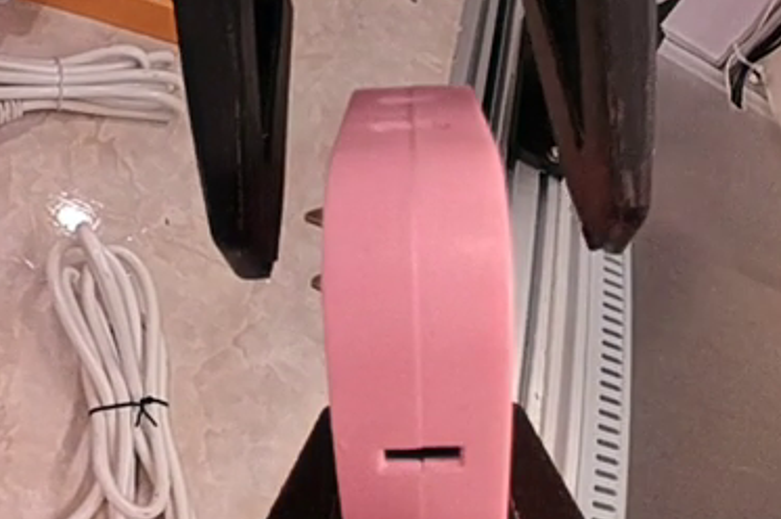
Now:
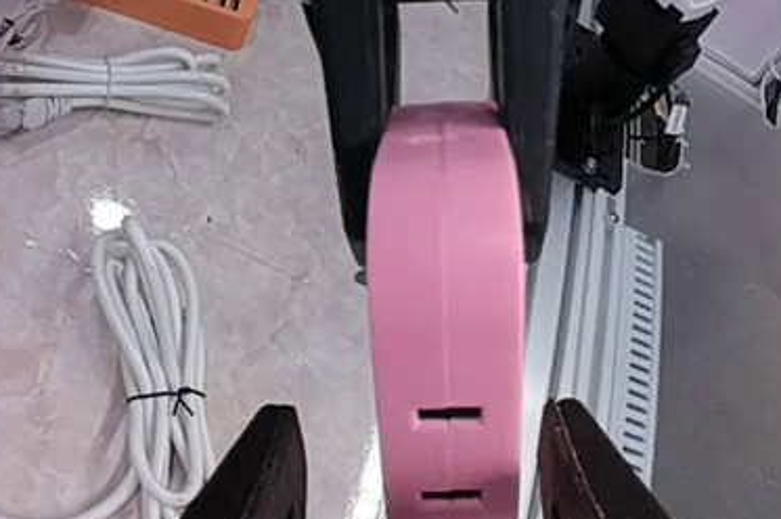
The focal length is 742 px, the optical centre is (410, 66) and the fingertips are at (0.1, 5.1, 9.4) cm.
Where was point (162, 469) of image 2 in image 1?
[127, 482]
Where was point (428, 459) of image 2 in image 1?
[397, 505]
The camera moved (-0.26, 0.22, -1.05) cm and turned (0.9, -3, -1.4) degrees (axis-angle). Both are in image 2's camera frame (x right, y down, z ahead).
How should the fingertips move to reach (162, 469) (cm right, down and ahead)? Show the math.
In image 1: (127, 482)
Lens distortion: too large to triangulate
Depth by eye ≈ 28.4 cm
Right of the camera ≈ -11.1 cm
Down from the camera ≈ 18.0 cm
Offset = (right, down, depth) − fingertips = (-11.1, 18.0, 28.4) − (0.1, 5.1, 9.4) = (-11.2, 12.9, 19.0) cm
Between the fingers? no
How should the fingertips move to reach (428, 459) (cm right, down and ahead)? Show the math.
In image 1: (397, 505)
Lens distortion: too large to triangulate
Depth by eye ≈ 8.6 cm
Right of the camera ≈ 0.2 cm
Down from the camera ≈ 5.1 cm
Offset = (right, down, depth) − fingertips = (0.2, 5.1, 8.6) − (0.1, 5.1, 9.4) = (0.1, 0.0, -0.8) cm
Between the fingers? yes
